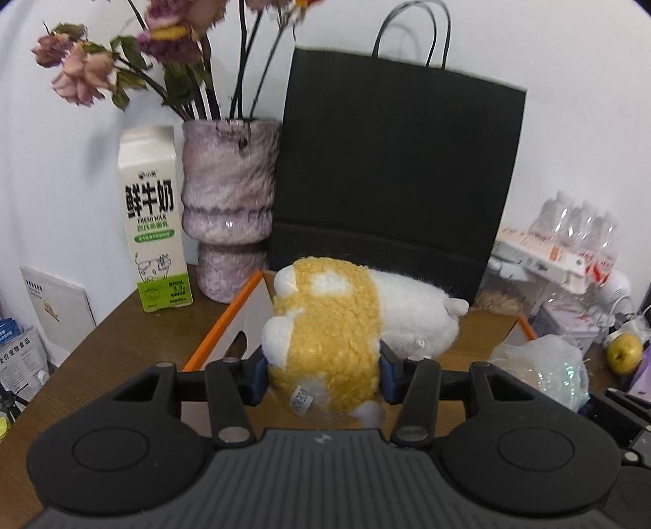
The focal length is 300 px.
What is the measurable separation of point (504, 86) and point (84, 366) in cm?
55.1

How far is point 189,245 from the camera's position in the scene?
406 millimetres

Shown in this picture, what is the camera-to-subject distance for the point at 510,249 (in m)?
0.320

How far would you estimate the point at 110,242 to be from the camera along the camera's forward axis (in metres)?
0.536

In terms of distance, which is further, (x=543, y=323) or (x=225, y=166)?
(x=543, y=323)

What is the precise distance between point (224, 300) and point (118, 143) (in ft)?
1.219

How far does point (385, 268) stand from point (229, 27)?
1.368 ft

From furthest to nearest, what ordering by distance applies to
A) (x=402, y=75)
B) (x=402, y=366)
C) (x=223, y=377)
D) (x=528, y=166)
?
(x=528, y=166), (x=402, y=75), (x=402, y=366), (x=223, y=377)

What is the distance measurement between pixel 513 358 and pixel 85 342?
43.3 cm

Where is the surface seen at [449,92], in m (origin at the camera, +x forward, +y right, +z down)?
(0.249, 0.127, -0.181)

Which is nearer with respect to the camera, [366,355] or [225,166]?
[366,355]

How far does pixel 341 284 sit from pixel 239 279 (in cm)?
27.2

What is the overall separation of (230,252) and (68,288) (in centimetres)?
64.6

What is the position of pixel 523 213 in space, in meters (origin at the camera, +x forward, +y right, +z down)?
(0.394, 0.311, -0.091)

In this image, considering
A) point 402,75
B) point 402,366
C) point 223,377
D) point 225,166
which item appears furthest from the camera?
point 225,166

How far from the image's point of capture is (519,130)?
240 mm

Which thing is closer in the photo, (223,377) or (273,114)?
(223,377)

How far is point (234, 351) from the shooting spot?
274 millimetres

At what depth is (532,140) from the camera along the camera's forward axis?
0.340m

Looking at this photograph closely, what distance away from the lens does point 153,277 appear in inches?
13.68

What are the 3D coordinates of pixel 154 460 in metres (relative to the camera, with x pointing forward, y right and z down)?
(0.045, -0.034, 0.038)

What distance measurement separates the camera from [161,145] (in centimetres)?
29.8

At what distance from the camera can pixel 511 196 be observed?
38.6 cm
